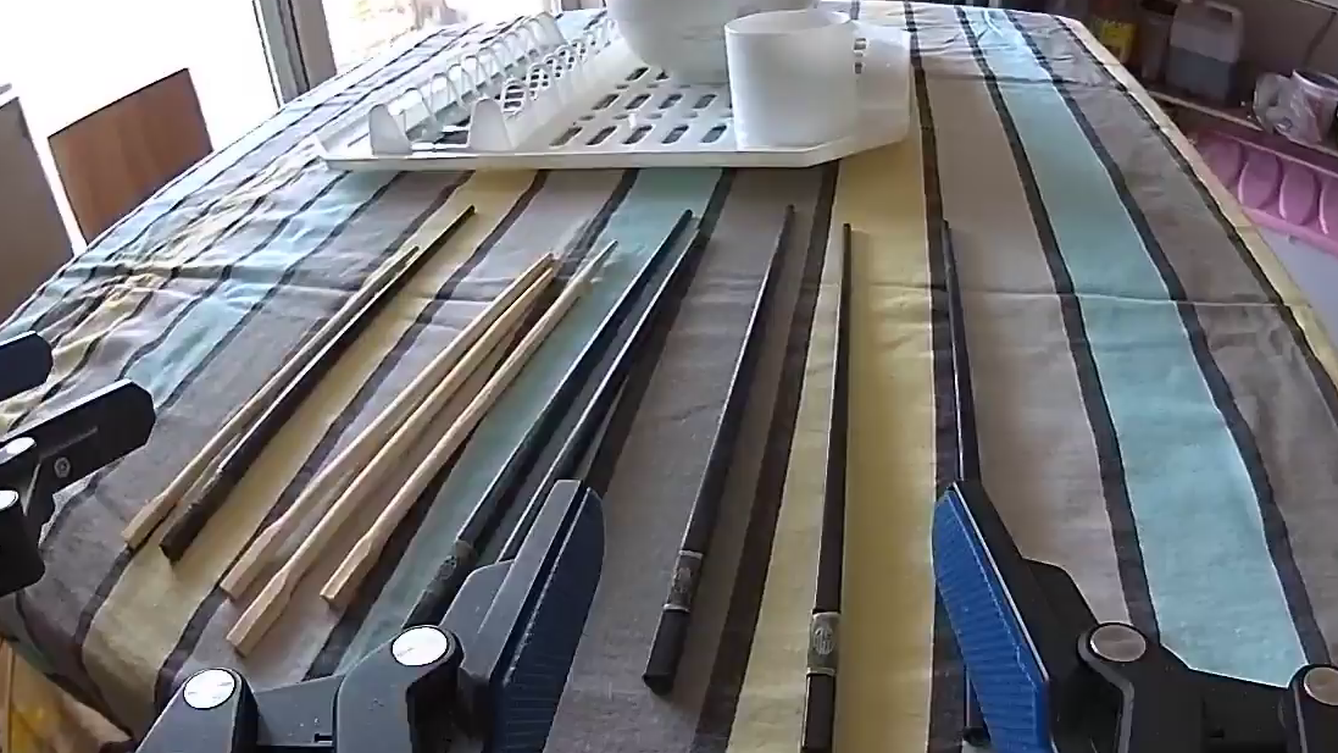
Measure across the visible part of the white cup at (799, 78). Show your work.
True size ≈ 6.5 cm
Opposite edges: (730, 83), (854, 75)
Size in the image = √((854 − 730)² + (83 − 75)²) = 124 px
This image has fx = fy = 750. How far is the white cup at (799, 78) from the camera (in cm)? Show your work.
Distance from the camera = focal length × true size ÷ size in the image = 750 × 6.5 ÷ 124 = 39.3 cm
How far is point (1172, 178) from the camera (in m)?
0.373
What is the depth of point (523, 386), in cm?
25.3
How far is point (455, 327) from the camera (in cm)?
28.6
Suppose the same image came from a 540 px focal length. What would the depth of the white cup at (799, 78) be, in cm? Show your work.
Distance from the camera = focal length × true size ÷ size in the image = 540 × 6.5 ÷ 124 = 28.3 cm
